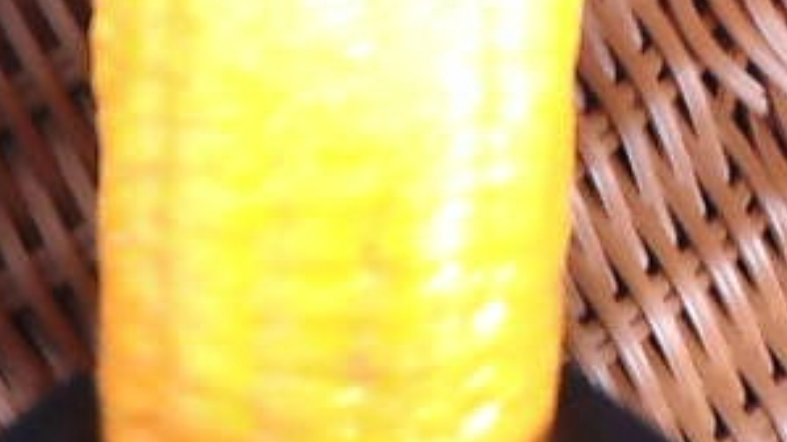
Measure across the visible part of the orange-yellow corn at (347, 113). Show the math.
True size ~ 4.1 cm
Edge pixels: (99, 109), (575, 117)
Size in the image = sqrt((575 - 99)**2 + (117 - 109)**2) = 476 px
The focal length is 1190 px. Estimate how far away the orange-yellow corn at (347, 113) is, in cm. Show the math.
Distance = focal length * true size / size in the image = 1190 * 4.1 / 476 = 10.2 cm
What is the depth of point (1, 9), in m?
0.153
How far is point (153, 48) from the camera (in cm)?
9.7
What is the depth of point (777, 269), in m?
0.161
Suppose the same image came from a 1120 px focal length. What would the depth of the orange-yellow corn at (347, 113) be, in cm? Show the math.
Distance = focal length * true size / size in the image = 1120 * 4.1 / 476 = 9.6 cm
